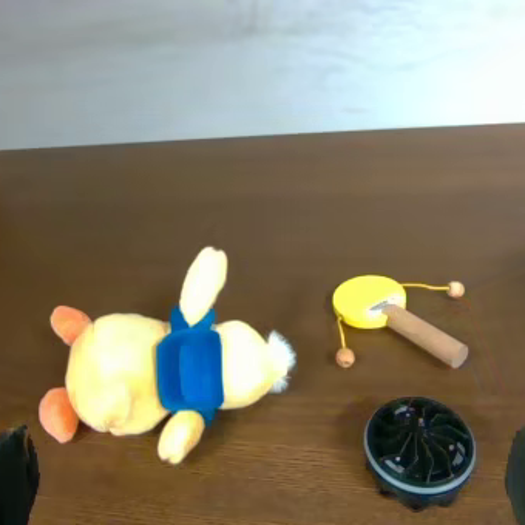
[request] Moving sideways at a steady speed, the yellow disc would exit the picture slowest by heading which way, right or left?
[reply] left
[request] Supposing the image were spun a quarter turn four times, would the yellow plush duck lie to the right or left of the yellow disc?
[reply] left
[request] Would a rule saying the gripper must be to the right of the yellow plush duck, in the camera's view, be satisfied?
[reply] yes
